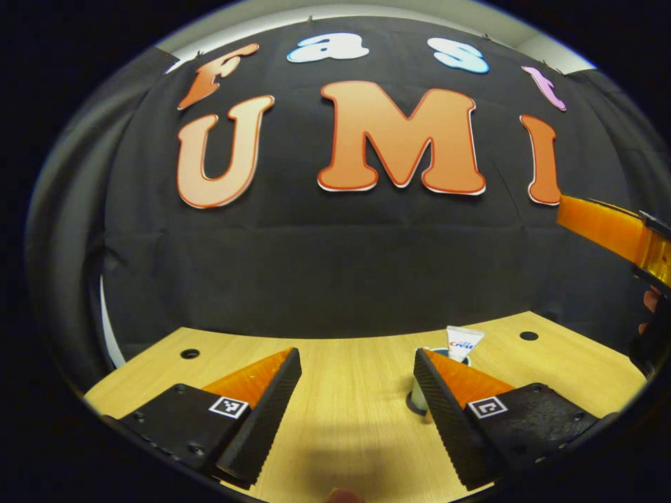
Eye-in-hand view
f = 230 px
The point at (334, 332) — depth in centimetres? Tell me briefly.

The point at (334, 332) lies at roughly 40.2 centimeters from the camera.

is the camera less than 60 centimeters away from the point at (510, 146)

Yes

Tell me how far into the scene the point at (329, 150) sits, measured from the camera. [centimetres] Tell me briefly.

The camera sees the point at (329, 150) at a depth of 33.3 centimeters.

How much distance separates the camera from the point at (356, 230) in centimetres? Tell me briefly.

The point at (356, 230) appears at a camera distance of 35.9 centimeters.

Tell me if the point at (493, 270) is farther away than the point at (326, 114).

Yes

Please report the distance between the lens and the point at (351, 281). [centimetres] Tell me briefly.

The camera sees the point at (351, 281) at a depth of 37.8 centimeters.

